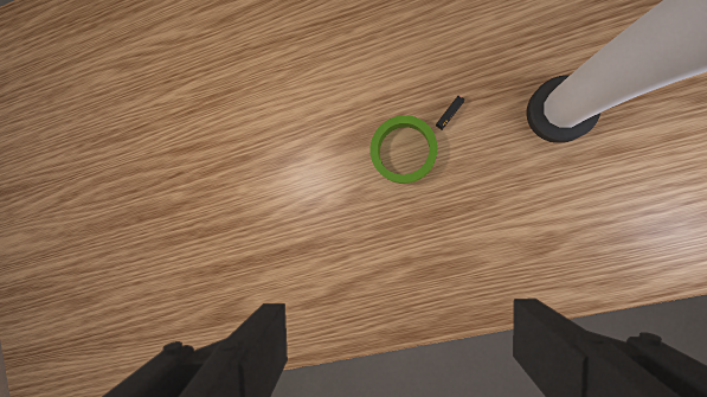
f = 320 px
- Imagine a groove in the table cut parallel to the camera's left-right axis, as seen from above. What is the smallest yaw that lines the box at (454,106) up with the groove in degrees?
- 52°.
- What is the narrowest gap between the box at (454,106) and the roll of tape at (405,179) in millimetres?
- 11 mm.
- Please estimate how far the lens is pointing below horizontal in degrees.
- 76°.
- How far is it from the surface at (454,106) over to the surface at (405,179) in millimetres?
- 128 mm.
